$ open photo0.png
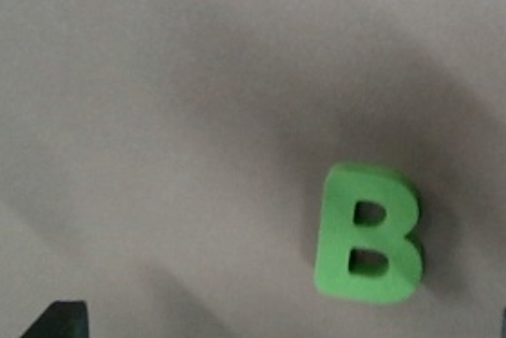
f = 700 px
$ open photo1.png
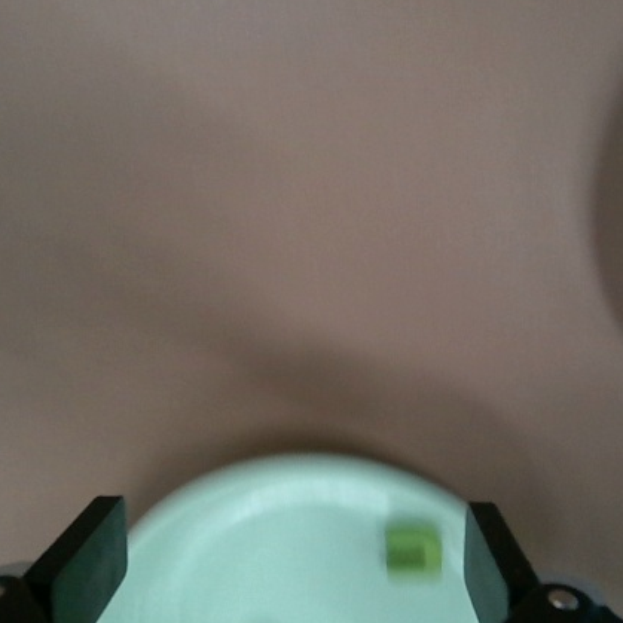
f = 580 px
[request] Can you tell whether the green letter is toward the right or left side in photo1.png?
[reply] right
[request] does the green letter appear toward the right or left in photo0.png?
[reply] right
